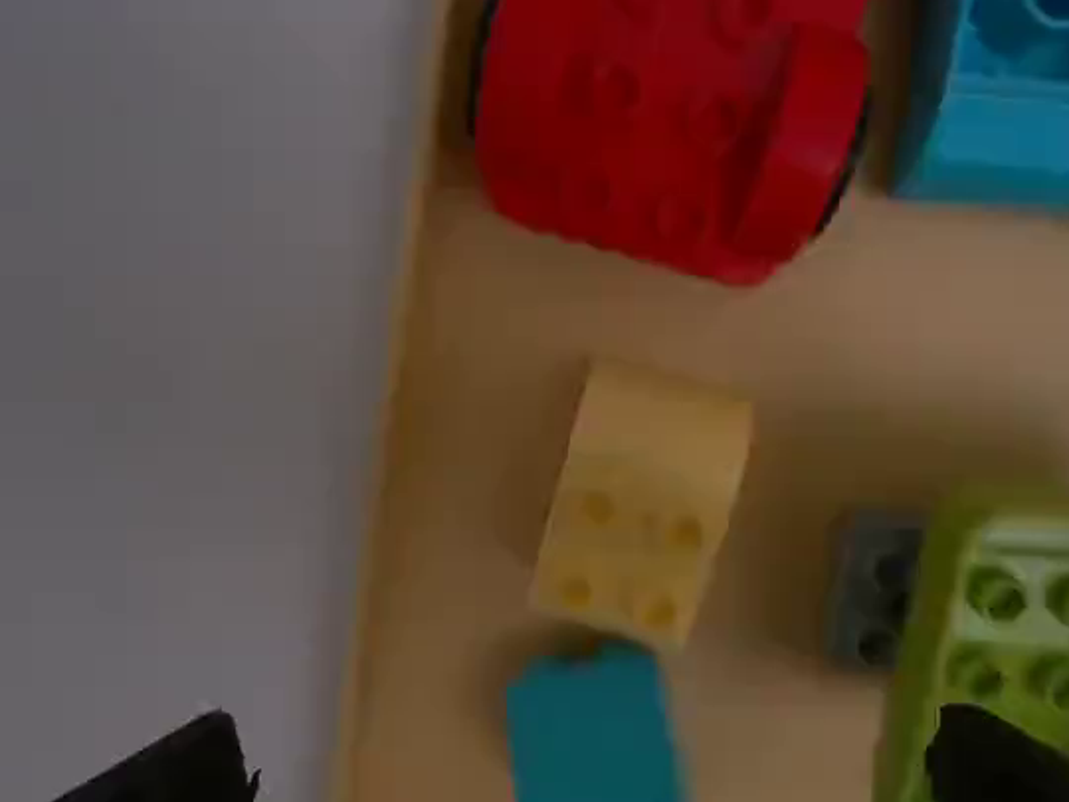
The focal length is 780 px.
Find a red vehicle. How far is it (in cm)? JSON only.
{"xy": [678, 129], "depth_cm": 11.9}
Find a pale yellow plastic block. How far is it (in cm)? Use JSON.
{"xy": [660, 444], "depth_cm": 14.3}
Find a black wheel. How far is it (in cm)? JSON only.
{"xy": [832, 202], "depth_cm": 12.3}
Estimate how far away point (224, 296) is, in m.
0.16
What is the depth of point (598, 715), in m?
0.15
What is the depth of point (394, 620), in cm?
17.3
